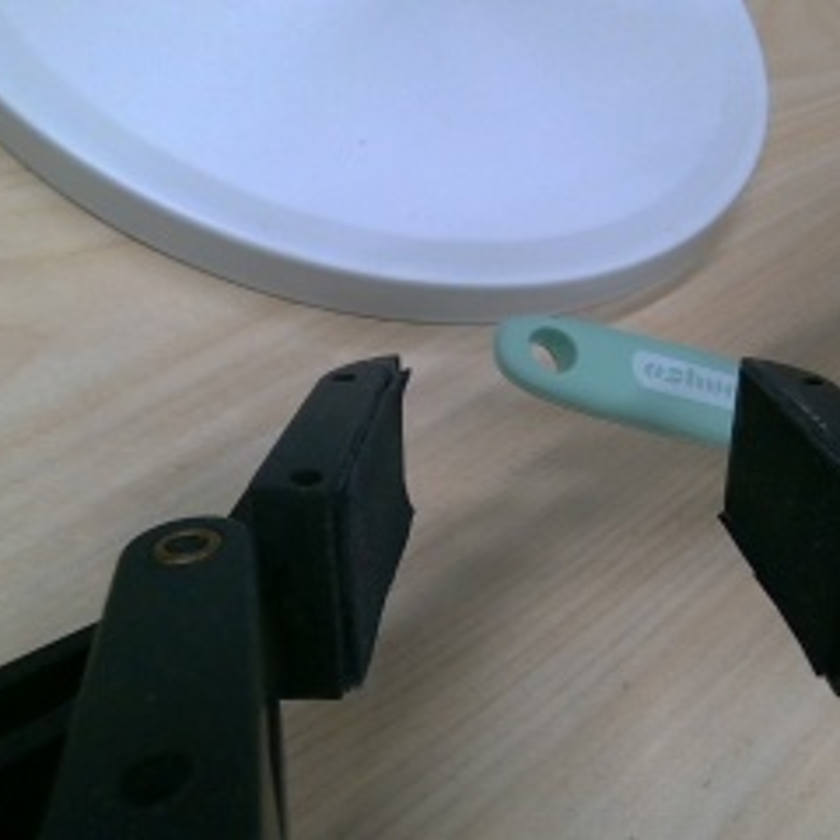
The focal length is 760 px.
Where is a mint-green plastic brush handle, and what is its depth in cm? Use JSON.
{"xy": [649, 383], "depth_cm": 12.0}
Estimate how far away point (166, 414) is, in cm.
12.8
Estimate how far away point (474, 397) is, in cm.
14.9
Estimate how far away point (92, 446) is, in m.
0.122
